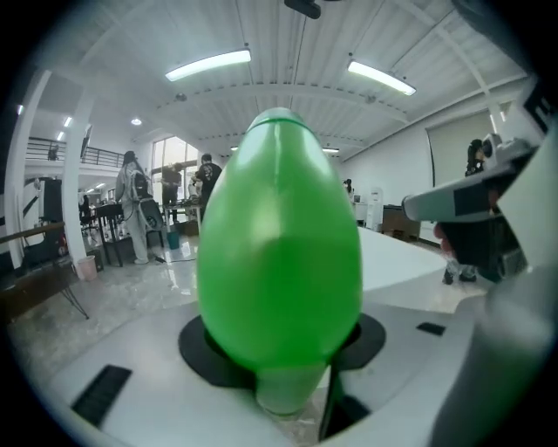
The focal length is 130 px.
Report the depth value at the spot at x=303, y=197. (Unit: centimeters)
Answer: 11.8
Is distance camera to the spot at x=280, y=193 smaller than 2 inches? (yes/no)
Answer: no
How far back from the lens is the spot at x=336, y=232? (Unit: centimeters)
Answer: 11.9
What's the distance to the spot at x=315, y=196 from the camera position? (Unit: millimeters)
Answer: 119
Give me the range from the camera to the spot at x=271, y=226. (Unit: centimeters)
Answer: 11.5
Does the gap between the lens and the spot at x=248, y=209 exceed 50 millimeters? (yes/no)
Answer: yes
